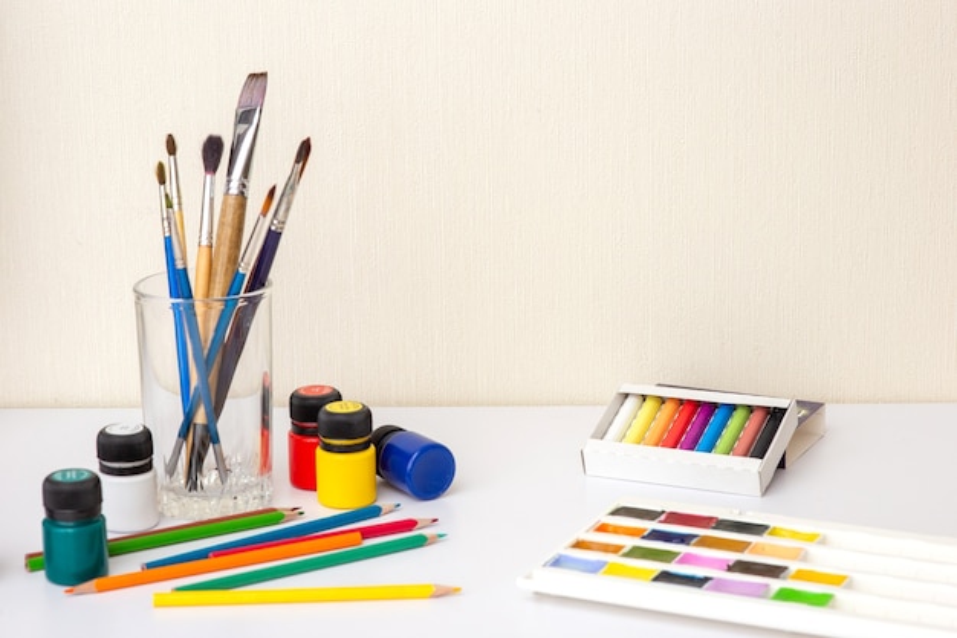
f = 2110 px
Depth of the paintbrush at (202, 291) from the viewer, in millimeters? 1310mm
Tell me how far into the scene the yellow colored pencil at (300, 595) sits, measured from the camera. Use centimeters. 117.3cm
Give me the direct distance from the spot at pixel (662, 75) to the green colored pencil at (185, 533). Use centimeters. 48.8cm
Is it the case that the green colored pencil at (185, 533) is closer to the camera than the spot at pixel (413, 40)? Yes
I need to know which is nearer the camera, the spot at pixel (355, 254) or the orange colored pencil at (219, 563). The orange colored pencil at (219, 563)
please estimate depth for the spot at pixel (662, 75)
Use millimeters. 1495mm
